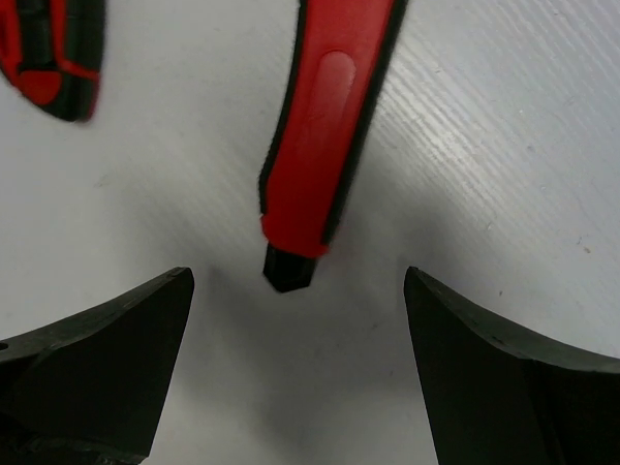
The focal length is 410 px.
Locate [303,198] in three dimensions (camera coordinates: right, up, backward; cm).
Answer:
(-0.2, 1.2, -14.2)

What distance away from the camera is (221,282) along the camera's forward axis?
172 millimetres

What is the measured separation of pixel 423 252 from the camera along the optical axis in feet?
0.514

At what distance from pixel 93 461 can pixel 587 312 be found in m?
0.167

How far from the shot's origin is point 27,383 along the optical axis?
6.5 cm

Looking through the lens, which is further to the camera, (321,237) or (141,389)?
(321,237)

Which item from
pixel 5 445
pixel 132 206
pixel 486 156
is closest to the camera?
pixel 5 445

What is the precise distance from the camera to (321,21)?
0.420 feet

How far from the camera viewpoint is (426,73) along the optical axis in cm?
14.4

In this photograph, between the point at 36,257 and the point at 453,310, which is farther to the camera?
the point at 36,257

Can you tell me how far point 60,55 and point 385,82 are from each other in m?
0.118

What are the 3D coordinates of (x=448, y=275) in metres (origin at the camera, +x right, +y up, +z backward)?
(0.054, -0.017, -0.157)

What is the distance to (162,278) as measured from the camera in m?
0.131

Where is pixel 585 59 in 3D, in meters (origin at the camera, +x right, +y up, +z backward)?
(0.094, 0.059, -0.136)

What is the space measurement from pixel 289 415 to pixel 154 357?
0.085 metres

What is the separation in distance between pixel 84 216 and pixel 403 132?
138mm

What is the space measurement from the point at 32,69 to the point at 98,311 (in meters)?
0.105

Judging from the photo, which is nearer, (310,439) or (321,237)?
(321,237)

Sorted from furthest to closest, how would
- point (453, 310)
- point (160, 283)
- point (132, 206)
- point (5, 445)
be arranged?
1. point (132, 206)
2. point (160, 283)
3. point (453, 310)
4. point (5, 445)

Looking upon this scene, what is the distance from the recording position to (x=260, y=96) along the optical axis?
15.5 cm

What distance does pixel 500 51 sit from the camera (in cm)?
13.9

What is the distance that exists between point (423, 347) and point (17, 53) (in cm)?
17.7

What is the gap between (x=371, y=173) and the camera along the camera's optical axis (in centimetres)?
15.4
